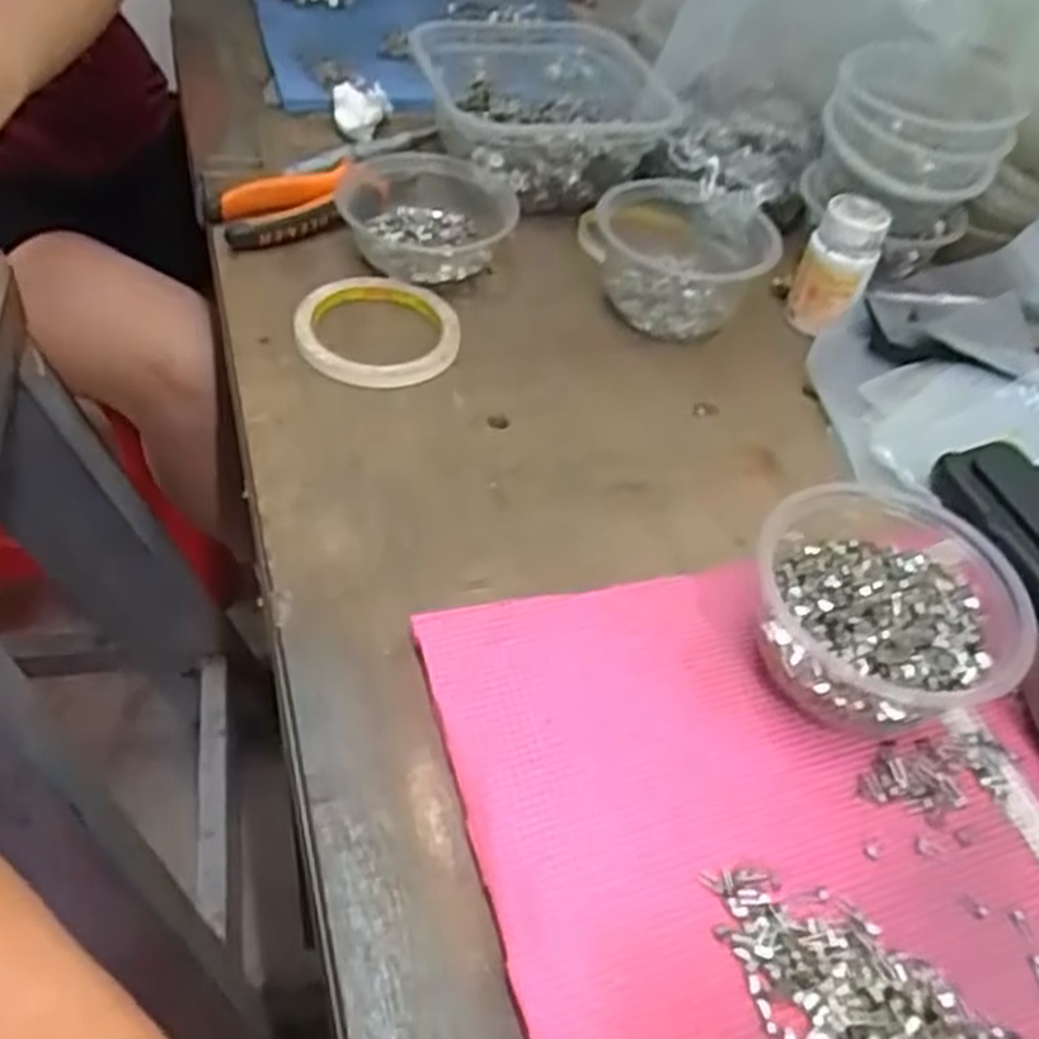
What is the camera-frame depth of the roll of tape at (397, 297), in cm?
58.3
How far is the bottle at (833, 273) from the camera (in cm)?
62.5
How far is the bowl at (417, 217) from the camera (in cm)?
64.6
